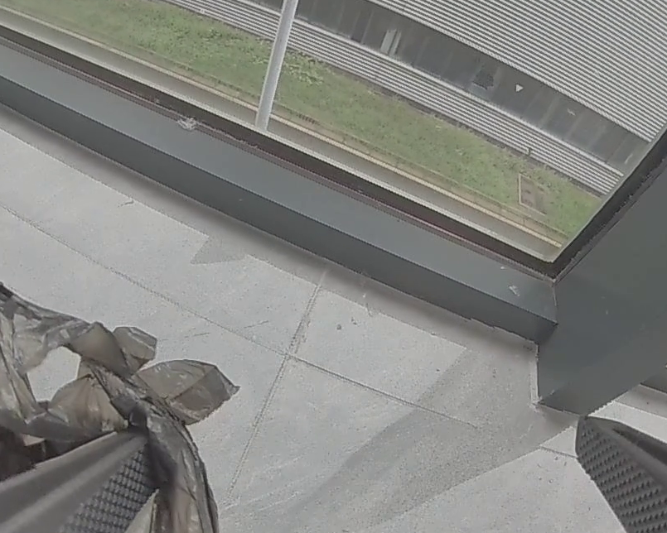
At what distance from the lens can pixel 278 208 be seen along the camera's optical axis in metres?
0.430

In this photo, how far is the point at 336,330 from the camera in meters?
0.407

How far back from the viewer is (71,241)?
0.381 meters

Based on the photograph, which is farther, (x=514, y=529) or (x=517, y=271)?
(x=517, y=271)

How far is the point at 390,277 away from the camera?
1.461ft

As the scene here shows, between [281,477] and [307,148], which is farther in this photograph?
[307,148]

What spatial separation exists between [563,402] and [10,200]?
1.970ft

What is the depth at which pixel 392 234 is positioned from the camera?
1.455 feet

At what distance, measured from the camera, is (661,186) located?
325 millimetres

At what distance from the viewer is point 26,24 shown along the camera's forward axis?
0.461 meters

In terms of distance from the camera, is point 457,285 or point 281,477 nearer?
point 281,477

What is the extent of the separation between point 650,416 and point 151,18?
0.753 meters

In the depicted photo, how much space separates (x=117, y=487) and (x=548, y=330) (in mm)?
451

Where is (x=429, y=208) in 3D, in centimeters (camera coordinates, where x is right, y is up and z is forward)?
(10.8, 6.4, 47.4)

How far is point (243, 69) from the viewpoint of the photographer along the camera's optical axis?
431mm

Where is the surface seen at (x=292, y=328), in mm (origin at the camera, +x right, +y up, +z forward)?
(-38, -57, 396)

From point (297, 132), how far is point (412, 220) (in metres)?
0.163

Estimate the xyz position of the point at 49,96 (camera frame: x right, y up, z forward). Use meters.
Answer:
(-0.339, 0.189, 0.428)

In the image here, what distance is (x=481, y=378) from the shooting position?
413 mm

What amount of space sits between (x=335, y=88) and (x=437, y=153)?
129 mm

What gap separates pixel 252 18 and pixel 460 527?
0.507 metres
